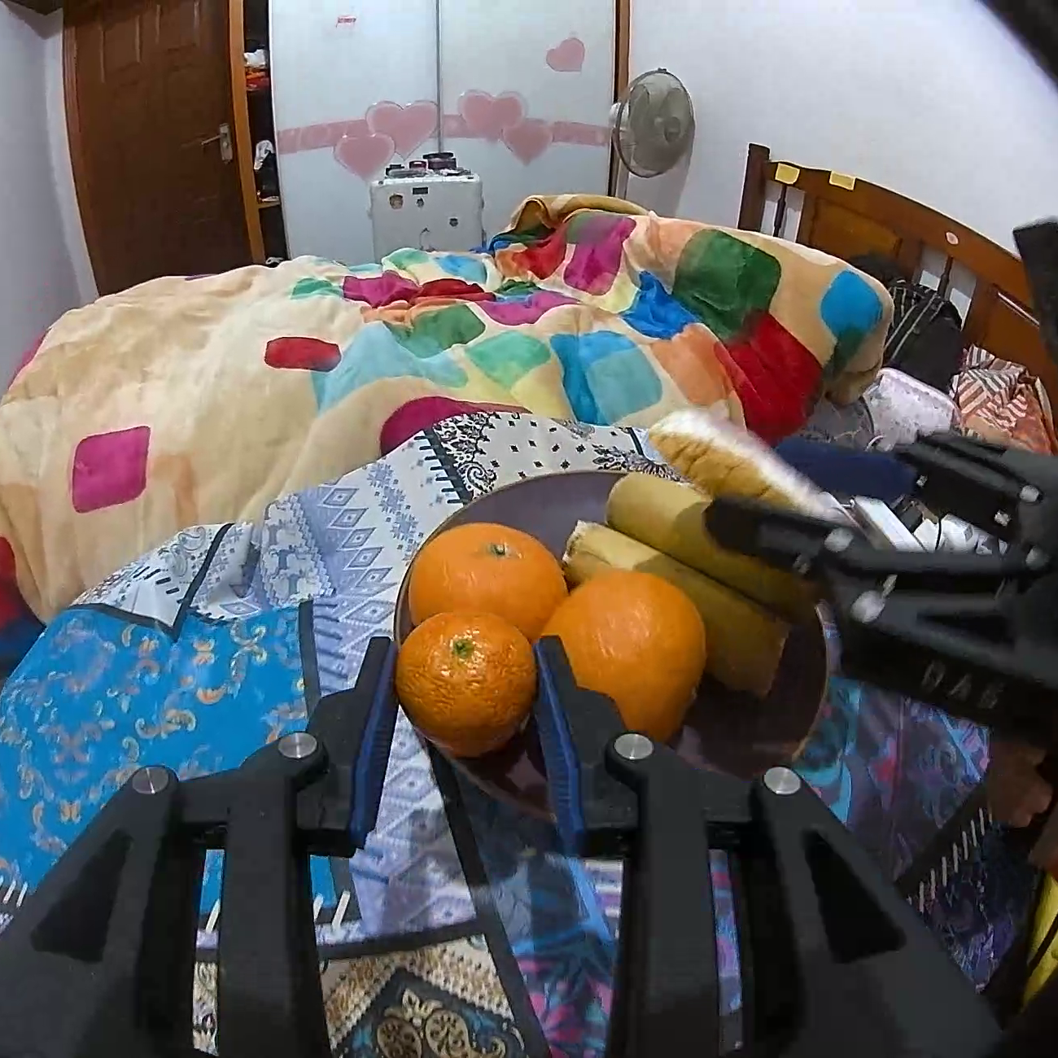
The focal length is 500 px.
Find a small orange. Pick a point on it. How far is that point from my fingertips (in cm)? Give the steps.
Where the fingertips would meet: at (467, 655), depth: about 13.1 cm
Small orange: at (464, 670), depth: about 10.3 cm
Forward = object depth - fingertip depth = 10.3 - 13.1 = -2.8 cm
Right of the fingertips: about -0.1 cm
Down from the fingertips: about -0.4 cm
Straight-line distance = sqrt(forward^2 + right^2 + down^2) = sqrt((-2.8)^2 + (-0.1)^2 + (-0.4)^2) = 2.8 cm
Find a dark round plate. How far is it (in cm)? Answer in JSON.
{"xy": [735, 732], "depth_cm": 16.7}
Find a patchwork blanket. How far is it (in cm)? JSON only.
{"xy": [170, 405], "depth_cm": 41.4}
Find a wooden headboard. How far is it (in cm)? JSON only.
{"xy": [839, 218], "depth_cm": 88.5}
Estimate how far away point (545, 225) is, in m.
0.90
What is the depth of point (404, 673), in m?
0.11
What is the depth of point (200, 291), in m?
0.65
